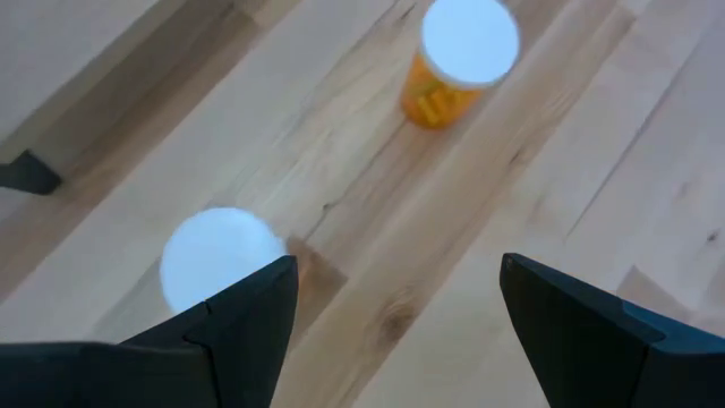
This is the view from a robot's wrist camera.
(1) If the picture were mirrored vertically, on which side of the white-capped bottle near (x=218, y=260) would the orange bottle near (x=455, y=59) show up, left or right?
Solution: right
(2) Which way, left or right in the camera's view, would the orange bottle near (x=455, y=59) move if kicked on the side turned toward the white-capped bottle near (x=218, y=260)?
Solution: right
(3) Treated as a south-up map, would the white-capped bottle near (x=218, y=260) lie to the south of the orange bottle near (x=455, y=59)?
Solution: no
